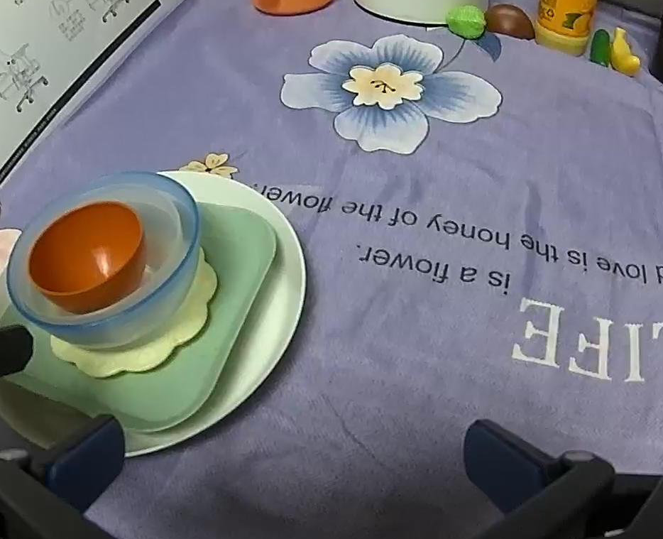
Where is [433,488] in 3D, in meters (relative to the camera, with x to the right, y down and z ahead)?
(0.046, 0.095, 0.214)

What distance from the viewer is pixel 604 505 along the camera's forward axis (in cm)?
7.5

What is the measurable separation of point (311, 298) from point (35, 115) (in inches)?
13.52

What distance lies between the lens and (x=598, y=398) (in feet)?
0.77

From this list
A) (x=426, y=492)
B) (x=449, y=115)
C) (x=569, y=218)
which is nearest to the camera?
(x=426, y=492)

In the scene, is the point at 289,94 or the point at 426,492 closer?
the point at 426,492

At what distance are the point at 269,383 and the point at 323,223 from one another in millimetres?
107

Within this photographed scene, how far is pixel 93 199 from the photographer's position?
27.1cm

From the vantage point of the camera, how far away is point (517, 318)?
0.874 ft

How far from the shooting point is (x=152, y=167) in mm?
358

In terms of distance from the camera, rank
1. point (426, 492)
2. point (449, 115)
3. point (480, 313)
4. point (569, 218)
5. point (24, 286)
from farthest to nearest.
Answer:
1. point (449, 115)
2. point (569, 218)
3. point (480, 313)
4. point (24, 286)
5. point (426, 492)

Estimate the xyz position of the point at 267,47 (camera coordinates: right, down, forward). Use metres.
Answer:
(-0.056, -0.205, 0.454)

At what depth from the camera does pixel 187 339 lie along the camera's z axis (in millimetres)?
250

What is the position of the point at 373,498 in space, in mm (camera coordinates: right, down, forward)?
(19, 99, 212)

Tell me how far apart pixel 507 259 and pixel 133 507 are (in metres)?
0.24

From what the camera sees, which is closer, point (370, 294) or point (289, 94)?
point (370, 294)

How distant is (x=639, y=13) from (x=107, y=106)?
579 mm

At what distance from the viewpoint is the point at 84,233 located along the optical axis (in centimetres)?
26.4

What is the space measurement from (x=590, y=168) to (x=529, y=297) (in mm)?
135

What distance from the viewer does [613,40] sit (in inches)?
18.05

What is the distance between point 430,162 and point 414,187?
0.03 metres

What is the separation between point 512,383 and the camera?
0.24m

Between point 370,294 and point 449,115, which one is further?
point 449,115
